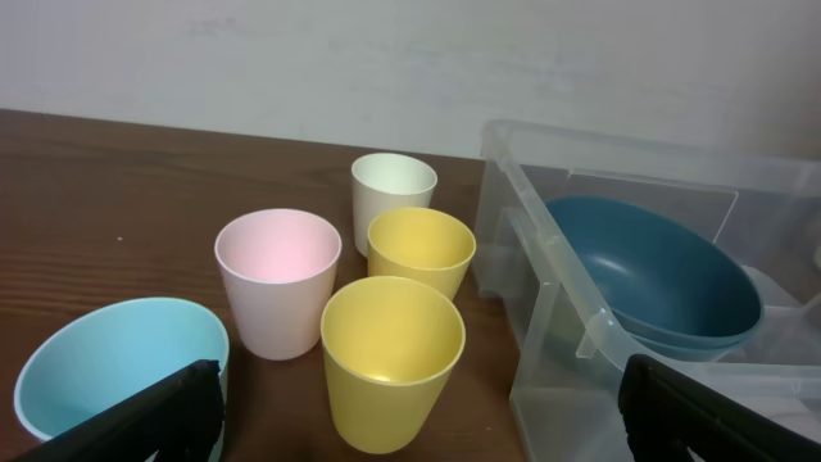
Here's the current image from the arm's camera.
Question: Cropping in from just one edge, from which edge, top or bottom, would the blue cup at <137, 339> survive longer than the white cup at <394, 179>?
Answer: top

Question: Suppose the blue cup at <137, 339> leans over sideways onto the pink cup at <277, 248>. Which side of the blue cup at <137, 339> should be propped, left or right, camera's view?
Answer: right

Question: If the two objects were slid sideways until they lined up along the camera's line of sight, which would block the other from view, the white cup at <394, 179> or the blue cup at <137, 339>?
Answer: the blue cup

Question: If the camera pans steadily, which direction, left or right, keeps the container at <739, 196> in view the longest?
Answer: right

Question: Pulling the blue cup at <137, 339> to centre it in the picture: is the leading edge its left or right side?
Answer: right

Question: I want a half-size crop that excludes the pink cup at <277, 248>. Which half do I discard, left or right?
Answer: left

